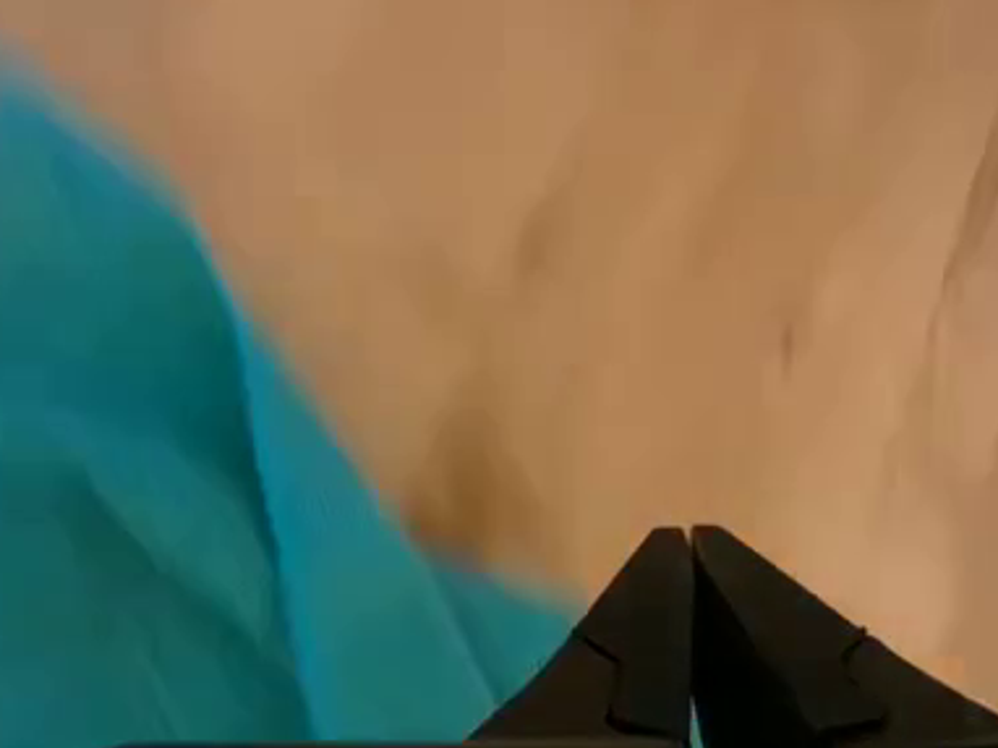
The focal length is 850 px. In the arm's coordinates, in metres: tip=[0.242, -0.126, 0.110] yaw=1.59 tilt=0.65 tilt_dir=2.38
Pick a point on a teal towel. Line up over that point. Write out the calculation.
Teal towel: pixel (113, 561)
Spot straight below the gripper: (419, 540)
Gap right in the picture: about -0.067 m
Gap up in the picture: about -0.003 m
Picture right, in the arm's axes = (cos(yaw), sin(yaw)) = (cos(1.59), sin(1.59)) = (-0.019, 1.000)
Picture up, in the arm's axes = (-sin(yaw), cos(yaw)) = (-1.000, -0.019)
Move = gap right * picture right + gap up * picture up = -0.067 * (-0.019, 1.000) + (-0.003) * (-1.000, -0.019) = (0.004, -0.067) m
Target = tip + move = (0.242, -0.126) + (0.004, -0.067) = (0.246, -0.193) m
Distance to move = sqrt(0.004^2 + (-0.067)^2) = 0.067 m
Lined up before the move (within 0.02 m)? 0.067 >= 0.02, so no
